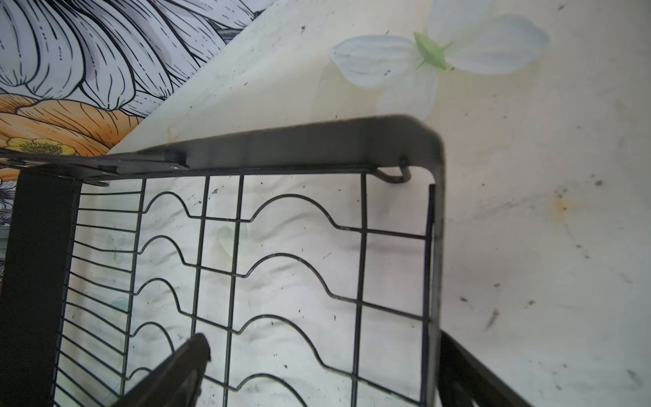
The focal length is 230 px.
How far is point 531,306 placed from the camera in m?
0.108

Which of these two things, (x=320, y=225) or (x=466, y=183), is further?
(x=320, y=225)

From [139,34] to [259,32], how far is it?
116mm

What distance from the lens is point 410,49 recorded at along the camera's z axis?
14.1 cm

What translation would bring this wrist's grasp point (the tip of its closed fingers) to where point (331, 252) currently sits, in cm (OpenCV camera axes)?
(0.9, -2.8, 5.4)

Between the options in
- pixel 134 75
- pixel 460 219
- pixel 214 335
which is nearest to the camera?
pixel 460 219

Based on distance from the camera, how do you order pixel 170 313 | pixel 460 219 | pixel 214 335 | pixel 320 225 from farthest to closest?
1. pixel 170 313
2. pixel 214 335
3. pixel 320 225
4. pixel 460 219

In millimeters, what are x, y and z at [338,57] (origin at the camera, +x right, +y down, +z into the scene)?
(14, -105, 161)

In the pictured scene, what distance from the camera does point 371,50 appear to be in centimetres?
15.1

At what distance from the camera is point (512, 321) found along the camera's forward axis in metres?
0.111

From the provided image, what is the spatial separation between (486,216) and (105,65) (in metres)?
0.351

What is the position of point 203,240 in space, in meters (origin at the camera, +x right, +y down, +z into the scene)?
(-0.099, 0.020, 0.196)

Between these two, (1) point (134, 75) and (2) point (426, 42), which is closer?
(2) point (426, 42)

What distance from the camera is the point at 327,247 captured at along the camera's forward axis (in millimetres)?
150

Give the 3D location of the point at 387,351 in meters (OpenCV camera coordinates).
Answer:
(0.040, 0.073, 0.132)

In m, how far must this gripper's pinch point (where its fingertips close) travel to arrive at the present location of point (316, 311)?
0.056

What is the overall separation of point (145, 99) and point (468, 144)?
0.341 m

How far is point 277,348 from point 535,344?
14.5 cm

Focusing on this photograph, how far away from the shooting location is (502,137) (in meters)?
0.118

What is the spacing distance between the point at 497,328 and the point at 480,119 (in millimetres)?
101

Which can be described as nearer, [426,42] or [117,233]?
[426,42]

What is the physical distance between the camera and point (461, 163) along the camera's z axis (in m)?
0.125

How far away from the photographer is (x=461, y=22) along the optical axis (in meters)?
0.131

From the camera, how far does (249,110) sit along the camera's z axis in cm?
19.5

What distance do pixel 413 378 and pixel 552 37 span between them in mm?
180

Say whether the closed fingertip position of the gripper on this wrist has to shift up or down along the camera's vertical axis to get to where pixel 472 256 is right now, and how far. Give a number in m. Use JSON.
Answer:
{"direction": "up", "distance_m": 0.030}

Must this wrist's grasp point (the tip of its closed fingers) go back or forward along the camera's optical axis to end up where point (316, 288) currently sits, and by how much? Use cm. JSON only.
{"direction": "forward", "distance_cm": 5.7}
